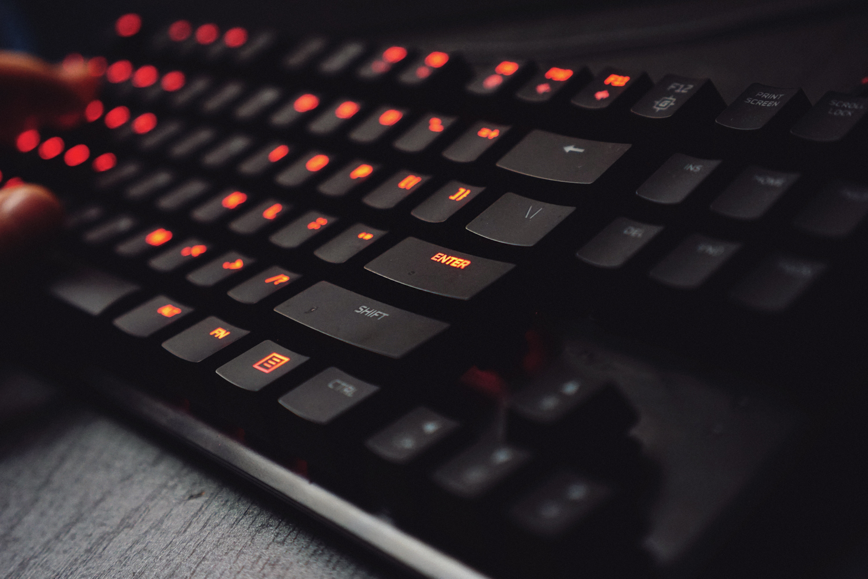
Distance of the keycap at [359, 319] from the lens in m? about 0.217 metres
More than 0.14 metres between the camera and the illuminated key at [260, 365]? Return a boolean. true
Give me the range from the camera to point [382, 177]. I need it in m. about 0.264 metres
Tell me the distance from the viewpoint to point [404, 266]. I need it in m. about 0.227 metres
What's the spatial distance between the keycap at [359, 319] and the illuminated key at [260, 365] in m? about 0.026 metres
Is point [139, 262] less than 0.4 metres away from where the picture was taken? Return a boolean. true
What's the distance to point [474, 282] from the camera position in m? about 0.214 metres
